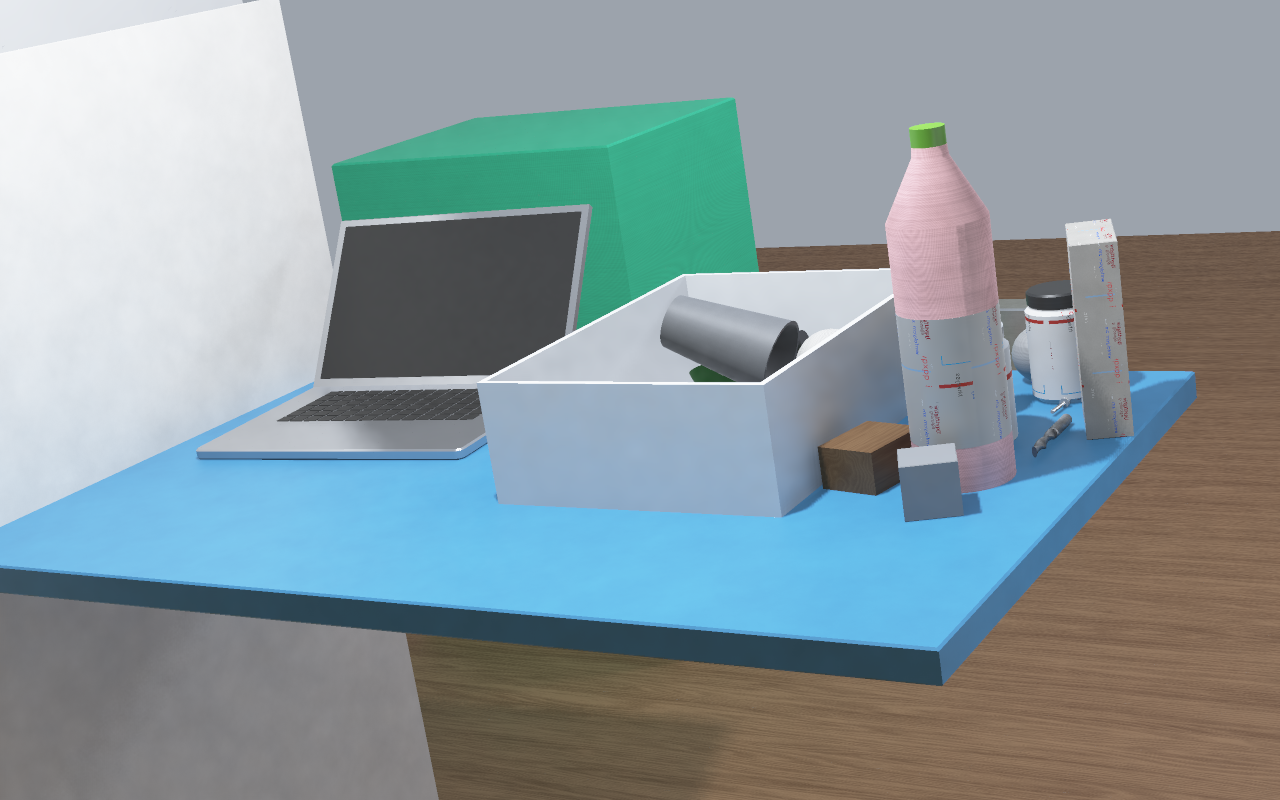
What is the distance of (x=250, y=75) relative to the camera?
228.8 cm

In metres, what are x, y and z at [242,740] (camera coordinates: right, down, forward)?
(-0.478, 0.409, 2.292)

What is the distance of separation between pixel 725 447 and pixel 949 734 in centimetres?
158.3

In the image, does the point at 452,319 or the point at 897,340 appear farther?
the point at 452,319

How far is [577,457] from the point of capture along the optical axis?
68.44 inches

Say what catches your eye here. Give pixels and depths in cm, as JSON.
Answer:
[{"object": "bottle", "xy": [949, 314], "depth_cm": 159.3}]

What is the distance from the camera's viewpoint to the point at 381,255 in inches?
91.50

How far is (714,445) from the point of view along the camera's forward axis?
1659 millimetres

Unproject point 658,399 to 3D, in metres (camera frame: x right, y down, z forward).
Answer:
(0.016, 0.000, 1.673)

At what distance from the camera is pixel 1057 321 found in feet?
5.923

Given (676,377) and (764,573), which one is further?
(676,377)

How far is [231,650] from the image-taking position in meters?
2.274

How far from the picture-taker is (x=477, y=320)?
2.232m

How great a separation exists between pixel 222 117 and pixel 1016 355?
979 mm

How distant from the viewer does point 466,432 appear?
2.014 metres

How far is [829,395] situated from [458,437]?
45.7 cm

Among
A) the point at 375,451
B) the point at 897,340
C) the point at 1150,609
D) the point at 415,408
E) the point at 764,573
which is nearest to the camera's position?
the point at 764,573

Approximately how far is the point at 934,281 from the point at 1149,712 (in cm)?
169.1
